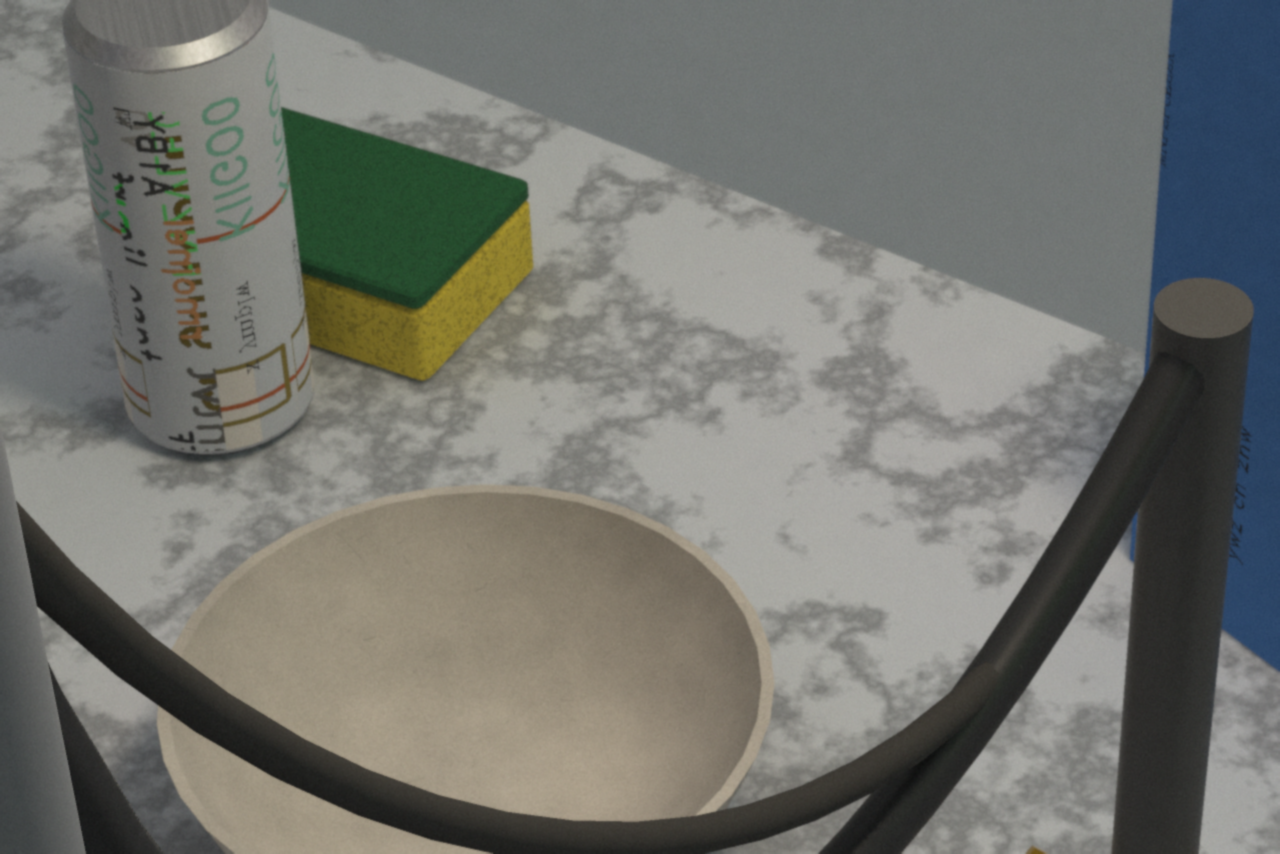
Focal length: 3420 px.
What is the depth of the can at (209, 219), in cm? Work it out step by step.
Real size ~ 5.2 cm
Edges: (96, 233), (292, 210)
Apparent size = sqrt((292 - 96)**2 + (233 - 210)**2) = 197 px
Distance from the camera = focal length * real size / apparent size = 3420 * 5.2 / 197 = 90.3 cm
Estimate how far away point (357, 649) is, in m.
0.86
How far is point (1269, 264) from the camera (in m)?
0.80
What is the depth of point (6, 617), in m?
0.37
